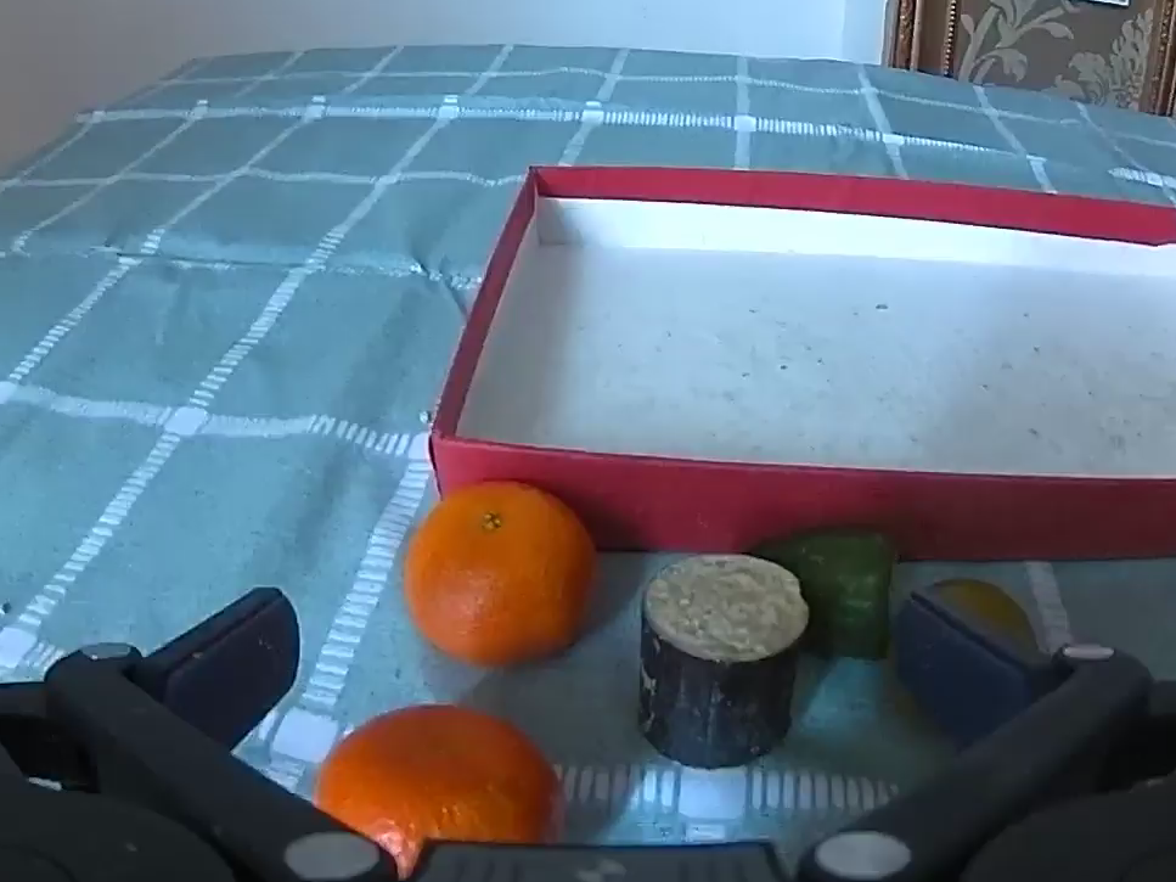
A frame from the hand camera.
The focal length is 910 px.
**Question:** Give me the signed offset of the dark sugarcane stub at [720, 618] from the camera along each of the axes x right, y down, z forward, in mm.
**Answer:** 24, 48, 176

